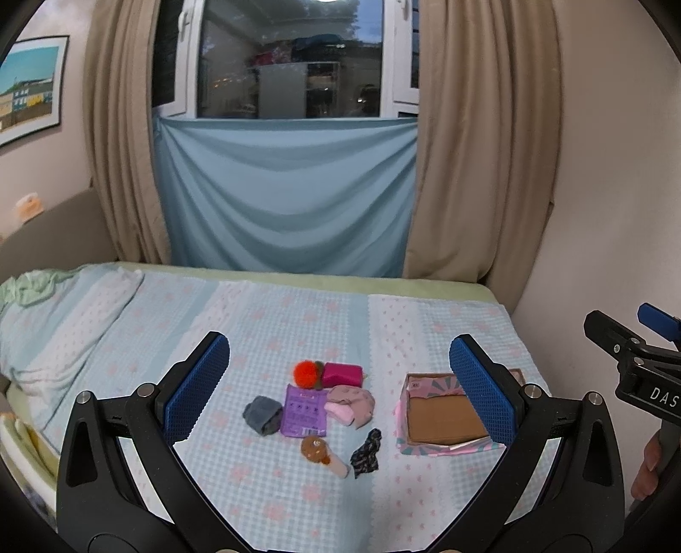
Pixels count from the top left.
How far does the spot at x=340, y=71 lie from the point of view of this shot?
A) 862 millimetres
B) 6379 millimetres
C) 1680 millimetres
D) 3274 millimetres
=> A
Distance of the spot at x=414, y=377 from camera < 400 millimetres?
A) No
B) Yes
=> A
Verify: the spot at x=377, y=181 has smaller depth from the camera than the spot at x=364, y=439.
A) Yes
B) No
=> B
